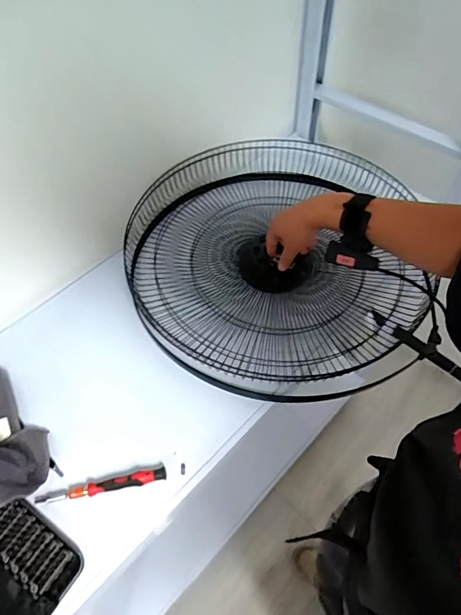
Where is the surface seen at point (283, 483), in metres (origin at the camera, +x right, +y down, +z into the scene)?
(0.175, 0.576, 1.318)

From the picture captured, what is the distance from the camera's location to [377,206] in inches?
19.50

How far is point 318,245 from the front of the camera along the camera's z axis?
24.21 inches

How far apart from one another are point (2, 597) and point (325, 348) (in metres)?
0.501

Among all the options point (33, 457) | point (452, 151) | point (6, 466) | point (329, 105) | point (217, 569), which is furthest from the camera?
point (217, 569)

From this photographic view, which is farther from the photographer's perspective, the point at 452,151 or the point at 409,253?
the point at 452,151

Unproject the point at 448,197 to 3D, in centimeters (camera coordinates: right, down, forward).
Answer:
(47.7, -24.0, 87.6)

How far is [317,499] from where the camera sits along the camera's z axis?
133.7cm

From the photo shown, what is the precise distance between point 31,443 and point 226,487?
2.735 feet

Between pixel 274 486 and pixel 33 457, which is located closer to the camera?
pixel 33 457

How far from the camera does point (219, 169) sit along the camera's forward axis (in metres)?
0.783

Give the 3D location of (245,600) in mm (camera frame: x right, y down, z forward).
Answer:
(44, 869, 1190)

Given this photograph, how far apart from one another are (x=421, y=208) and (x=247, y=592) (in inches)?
48.10

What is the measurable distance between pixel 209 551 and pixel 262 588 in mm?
188

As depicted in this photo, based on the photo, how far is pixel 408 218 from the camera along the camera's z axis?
480mm

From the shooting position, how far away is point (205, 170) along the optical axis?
77.2cm

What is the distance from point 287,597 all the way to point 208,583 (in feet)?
0.773

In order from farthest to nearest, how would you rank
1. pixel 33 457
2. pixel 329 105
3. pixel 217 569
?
pixel 217 569 → pixel 329 105 → pixel 33 457

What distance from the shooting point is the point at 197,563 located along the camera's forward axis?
1.206 meters

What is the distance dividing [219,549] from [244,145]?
3.782 ft

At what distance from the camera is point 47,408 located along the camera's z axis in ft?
2.098

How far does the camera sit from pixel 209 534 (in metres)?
1.225

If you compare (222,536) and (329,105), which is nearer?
(329,105)
